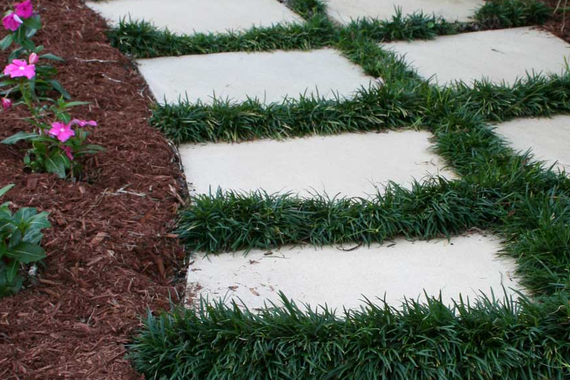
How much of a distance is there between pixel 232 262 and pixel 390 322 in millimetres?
660

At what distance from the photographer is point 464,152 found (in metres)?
3.27

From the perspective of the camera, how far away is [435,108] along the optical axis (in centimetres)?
362

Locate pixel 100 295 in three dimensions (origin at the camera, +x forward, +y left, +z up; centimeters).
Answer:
(250, 54, -31)

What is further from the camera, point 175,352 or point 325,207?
point 325,207

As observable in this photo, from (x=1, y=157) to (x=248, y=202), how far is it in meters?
0.95

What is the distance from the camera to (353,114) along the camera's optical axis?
358 cm

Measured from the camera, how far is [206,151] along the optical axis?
3.40 metres

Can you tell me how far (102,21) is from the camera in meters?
4.54

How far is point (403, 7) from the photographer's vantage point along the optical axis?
4937mm

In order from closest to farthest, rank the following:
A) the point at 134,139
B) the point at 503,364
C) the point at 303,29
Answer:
the point at 503,364 < the point at 134,139 < the point at 303,29

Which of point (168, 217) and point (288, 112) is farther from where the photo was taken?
point (288, 112)

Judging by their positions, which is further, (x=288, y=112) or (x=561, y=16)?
(x=561, y=16)

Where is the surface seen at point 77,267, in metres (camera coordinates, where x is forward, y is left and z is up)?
(2.60, 0.63, -0.24)

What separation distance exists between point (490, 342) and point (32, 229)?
136 centimetres

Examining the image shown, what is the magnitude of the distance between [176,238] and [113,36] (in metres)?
1.86

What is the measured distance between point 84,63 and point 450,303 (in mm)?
2273

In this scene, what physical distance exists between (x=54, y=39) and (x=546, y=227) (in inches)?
103

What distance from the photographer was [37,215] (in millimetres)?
2544

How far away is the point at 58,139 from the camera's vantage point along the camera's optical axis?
120 inches

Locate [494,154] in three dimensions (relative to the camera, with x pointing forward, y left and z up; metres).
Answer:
(3.26, -0.82, 0.14)

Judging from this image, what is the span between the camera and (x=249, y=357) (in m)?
2.22

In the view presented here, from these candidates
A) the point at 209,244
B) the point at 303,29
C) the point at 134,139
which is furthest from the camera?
the point at 303,29
